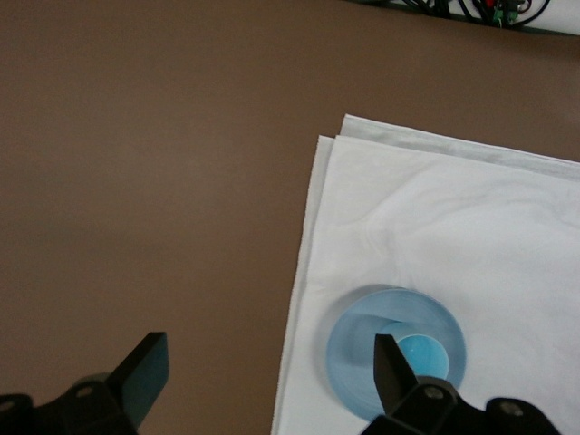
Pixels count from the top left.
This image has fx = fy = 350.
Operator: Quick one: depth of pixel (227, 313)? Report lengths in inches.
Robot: Approx. 19.6 inches
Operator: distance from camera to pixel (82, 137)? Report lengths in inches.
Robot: Approx. 19.4 inches
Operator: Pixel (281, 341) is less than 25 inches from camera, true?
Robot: Yes
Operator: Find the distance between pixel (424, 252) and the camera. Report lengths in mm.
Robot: Approx. 492 millimetres
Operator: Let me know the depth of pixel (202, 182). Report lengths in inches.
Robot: Approx. 19.5 inches
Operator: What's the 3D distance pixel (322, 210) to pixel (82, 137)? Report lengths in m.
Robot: Approx. 0.354 metres
